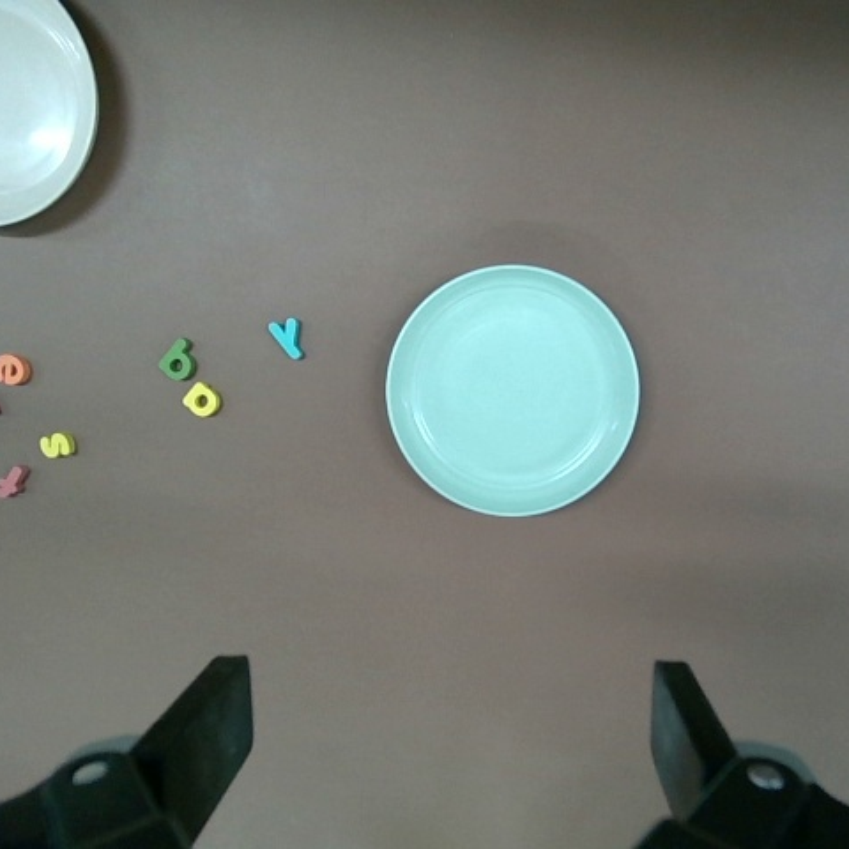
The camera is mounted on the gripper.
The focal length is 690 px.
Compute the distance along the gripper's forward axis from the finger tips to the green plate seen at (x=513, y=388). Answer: Roughly 40.2 centimetres ahead of the tips.
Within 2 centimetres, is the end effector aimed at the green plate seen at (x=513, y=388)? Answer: Nope.
